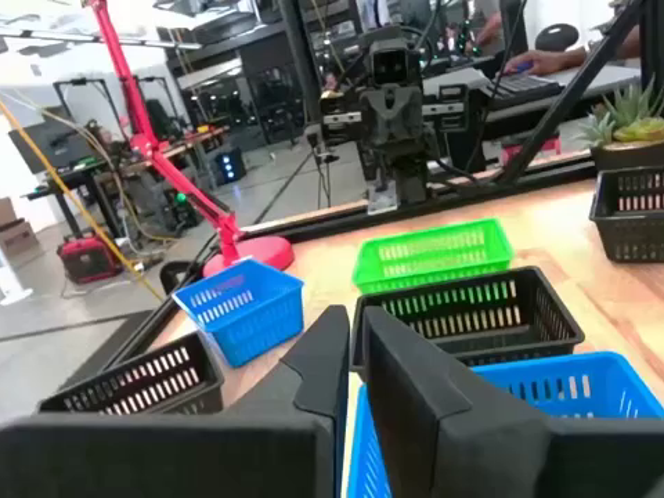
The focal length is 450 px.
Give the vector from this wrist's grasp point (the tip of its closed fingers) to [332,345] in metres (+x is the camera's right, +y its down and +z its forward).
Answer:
(-0.005, -0.002, -0.027)

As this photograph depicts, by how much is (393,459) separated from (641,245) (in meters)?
0.461

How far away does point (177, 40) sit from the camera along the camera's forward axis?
16.061 ft

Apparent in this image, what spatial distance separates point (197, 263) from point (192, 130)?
4719 mm

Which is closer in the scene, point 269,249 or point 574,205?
point 574,205

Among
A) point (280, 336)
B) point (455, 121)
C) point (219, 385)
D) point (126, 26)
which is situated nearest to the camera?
point (219, 385)

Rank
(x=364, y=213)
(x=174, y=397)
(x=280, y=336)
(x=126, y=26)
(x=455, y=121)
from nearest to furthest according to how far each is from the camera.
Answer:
(x=174, y=397) → (x=280, y=336) → (x=455, y=121) → (x=364, y=213) → (x=126, y=26)

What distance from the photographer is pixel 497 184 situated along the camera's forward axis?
0.736m

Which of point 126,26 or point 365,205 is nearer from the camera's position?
point 365,205

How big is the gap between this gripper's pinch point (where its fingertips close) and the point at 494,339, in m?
0.325

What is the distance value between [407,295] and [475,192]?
39.3cm

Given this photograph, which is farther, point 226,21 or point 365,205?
point 226,21

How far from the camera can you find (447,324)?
412mm

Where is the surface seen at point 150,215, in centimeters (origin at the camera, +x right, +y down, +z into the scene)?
(-215.0, -39.8, 518.6)

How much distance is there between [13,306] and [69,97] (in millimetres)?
2316

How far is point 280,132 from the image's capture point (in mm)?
5276

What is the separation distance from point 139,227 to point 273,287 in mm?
4903

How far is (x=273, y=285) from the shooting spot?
552 mm

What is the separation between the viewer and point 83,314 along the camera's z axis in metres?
3.458

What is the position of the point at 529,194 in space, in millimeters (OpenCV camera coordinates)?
(309, -86, 720)

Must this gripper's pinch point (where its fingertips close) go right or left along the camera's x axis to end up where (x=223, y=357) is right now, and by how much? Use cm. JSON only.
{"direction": "left", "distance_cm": 12.1}

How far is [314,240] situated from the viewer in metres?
0.796

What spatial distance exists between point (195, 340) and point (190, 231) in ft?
15.661

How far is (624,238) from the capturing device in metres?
0.444

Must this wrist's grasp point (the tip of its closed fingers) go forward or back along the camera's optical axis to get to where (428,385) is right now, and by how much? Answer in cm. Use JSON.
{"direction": "back", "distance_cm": 4.2}

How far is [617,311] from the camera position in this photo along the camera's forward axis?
0.394 meters

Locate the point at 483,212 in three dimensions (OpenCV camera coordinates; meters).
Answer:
(0.233, -0.056, 0.704)
